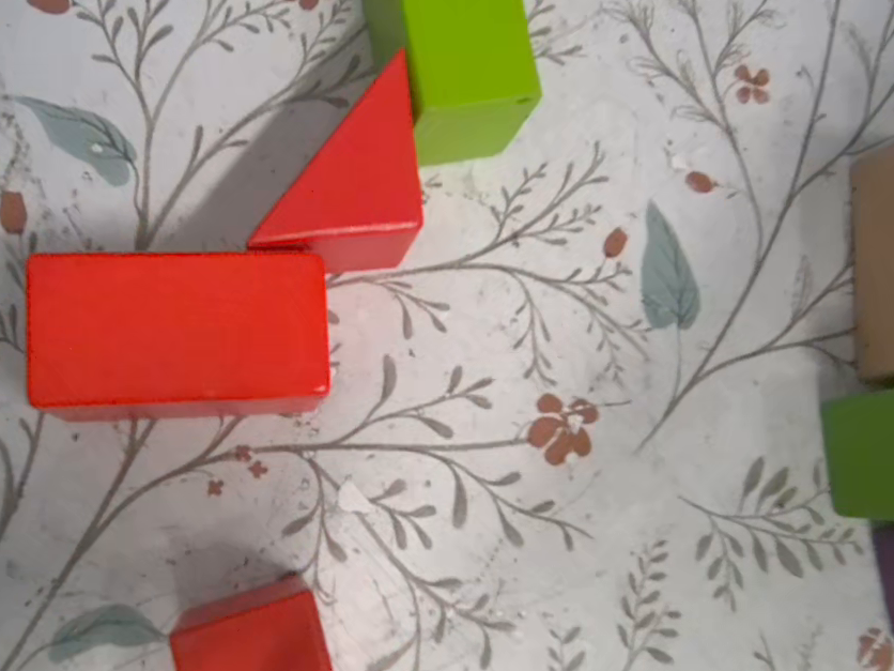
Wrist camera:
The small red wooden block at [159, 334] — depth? roughly 0.142 meters
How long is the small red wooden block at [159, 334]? roughly 0.058 meters
